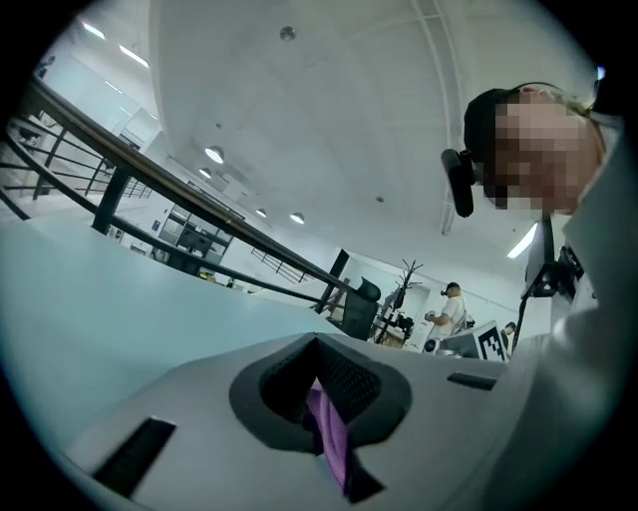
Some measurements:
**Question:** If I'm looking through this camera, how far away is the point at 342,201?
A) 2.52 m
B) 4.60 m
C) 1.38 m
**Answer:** B)

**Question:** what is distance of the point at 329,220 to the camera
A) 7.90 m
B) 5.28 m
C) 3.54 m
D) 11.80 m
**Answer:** B)

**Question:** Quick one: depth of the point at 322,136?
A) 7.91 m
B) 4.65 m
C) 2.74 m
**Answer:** C)

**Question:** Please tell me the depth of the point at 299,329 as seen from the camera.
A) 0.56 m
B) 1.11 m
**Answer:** A)

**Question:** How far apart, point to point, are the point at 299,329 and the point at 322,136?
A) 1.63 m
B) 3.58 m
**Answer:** B)

